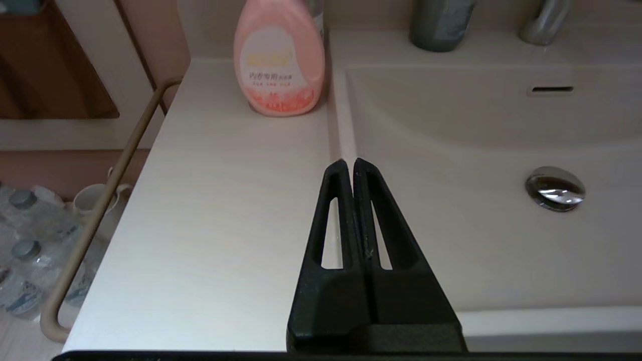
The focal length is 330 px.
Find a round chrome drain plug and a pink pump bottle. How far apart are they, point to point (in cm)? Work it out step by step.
Round chrome drain plug: pixel (555, 189), depth: about 43.3 cm
Pink pump bottle: pixel (279, 58), depth: about 40.3 cm
Gap across the image: about 40.3 cm
Depth gap = 43.3 - 40.3 = 3.0 cm
Straight-line distance = sqrt(gap across the image^2 + depth gap^2) = sqrt(40.3^2 + 3.0^2) = 40.4 cm
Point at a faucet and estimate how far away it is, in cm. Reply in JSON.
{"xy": [540, 29], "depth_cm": 47.1}
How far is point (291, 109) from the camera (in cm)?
46.3
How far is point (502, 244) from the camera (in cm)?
39.0
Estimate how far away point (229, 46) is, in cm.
54.0
